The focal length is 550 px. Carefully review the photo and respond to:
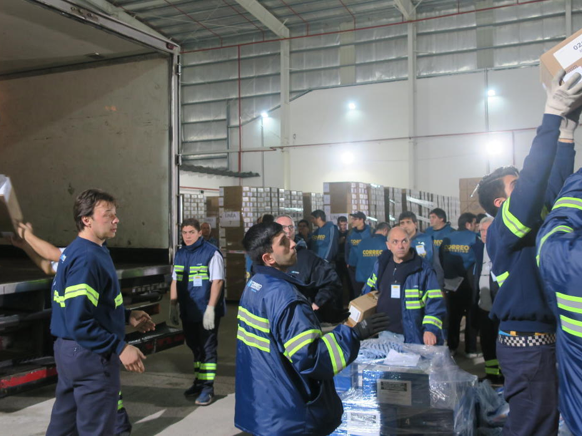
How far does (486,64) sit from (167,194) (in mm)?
14174

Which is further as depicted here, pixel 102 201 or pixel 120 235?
pixel 120 235

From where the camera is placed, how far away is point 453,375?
3.14 metres

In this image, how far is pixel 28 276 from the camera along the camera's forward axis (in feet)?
15.6

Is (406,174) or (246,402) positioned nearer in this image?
(246,402)

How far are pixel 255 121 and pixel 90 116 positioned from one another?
47.2ft

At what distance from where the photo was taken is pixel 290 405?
7.26 ft

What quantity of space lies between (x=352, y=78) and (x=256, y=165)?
191 inches

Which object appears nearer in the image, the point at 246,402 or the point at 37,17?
the point at 246,402

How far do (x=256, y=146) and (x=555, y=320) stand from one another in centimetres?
1793

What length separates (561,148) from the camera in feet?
8.36

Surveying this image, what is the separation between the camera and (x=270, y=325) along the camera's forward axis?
223 centimetres

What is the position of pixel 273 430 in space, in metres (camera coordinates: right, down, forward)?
(-0.07, 0.86, 2.21)

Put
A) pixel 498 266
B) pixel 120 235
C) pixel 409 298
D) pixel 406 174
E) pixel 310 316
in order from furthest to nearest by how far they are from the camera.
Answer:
pixel 406 174 → pixel 120 235 → pixel 409 298 → pixel 498 266 → pixel 310 316

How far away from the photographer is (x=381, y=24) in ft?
57.4

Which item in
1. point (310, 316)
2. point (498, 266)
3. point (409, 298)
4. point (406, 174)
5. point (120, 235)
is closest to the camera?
point (310, 316)

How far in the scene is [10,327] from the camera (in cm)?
379

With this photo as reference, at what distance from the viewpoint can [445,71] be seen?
1713 cm

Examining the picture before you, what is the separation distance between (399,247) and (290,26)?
15536 mm

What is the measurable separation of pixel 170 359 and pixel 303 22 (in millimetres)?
14308

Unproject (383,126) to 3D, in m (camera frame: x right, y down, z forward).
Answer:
(3.00, -2.99, 17.81)

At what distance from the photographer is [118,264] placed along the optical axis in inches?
218

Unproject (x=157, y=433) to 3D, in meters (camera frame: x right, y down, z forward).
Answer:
(-1.01, 1.64, 4.15)
